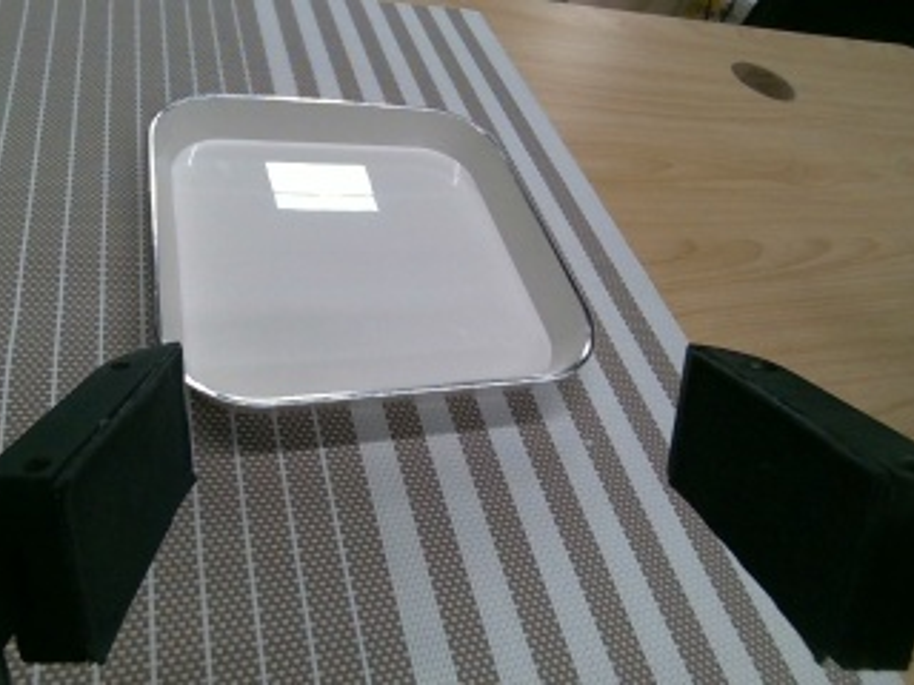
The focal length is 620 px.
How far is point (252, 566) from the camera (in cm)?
16.5
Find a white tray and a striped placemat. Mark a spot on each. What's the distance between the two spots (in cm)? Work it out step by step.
White tray: at (361, 278), depth ≈ 23.6 cm
Striped placemat: at (441, 538), depth ≈ 18.2 cm
Offset across the image ≈ 8.6 cm
Depth offset = 23.6 − 18.2 = 5.4 cm
Total distance = √(offset across the image² + depth offset²) = √(8.6² + 5.4²) = 10.2 cm
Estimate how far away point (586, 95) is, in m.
0.369
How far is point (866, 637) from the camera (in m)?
0.065
